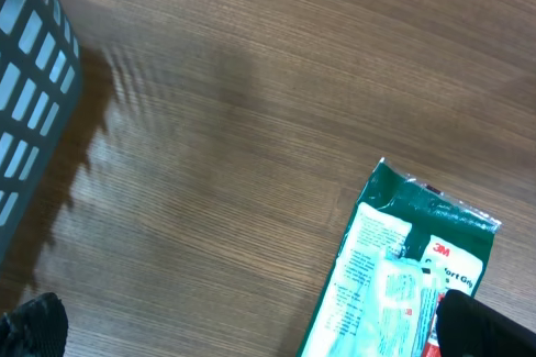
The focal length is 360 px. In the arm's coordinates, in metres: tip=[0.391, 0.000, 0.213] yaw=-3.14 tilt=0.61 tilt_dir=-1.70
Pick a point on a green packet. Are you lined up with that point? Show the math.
Green packet: at (413, 225)
Where the gripper would land, going straight down: (227, 261)
Offset right in the image ≈ 0.168 m
Offset up in the image ≈ 0.033 m
Image right, in the arm's axes = (cos(yaw), sin(yaw)) = (cos(-3.14), sin(-3.14)) = (-1.000, -0.002)
Image up, in the arm's axes = (-sin(yaw), cos(yaw)) = (0.002, -1.000)
Move = offset right × image right + offset up × image up = 0.168 × (-1.000, -0.002) + 0.033 × (0.002, -1.000) = (-0.168, -0.033) m
Goal = tip + move = (0.391, 0.000) + (-0.168, -0.033) = (0.223, -0.033) m
Length of the move = √((-0.168)² + (-0.033)²) = 0.171 m
Lined up (within 0.02 m)? 0.171 ≥ 0.02, so no
